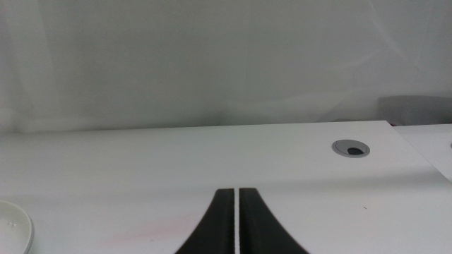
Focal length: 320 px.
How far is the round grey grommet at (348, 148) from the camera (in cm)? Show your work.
True size ≈ 5.8 cm
Opposite edges: (332, 148), (369, 148)
Size in the image = 369 − 332 = 37 px
Depth = focal length × true size ÷ size in the image = 320 × 5.8 ÷ 37 = 50.2 cm
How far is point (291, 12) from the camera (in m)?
0.54
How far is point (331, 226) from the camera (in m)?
0.36
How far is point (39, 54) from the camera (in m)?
0.53
